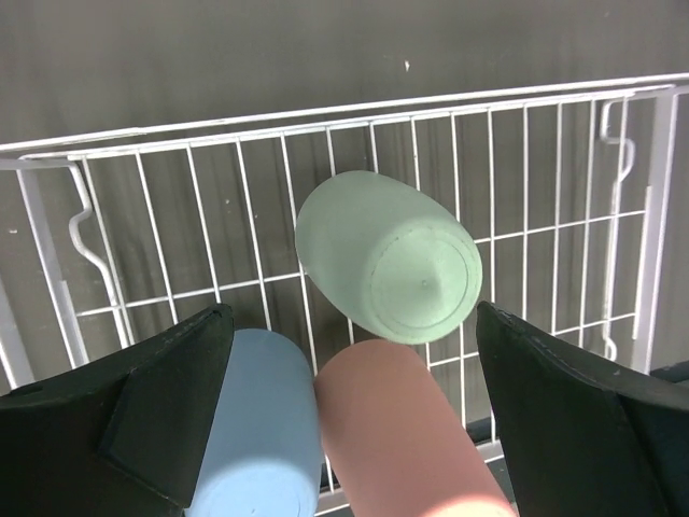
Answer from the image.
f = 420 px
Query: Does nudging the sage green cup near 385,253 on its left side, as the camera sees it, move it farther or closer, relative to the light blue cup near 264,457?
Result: farther
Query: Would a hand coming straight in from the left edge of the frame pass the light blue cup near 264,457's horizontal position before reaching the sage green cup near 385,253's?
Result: yes
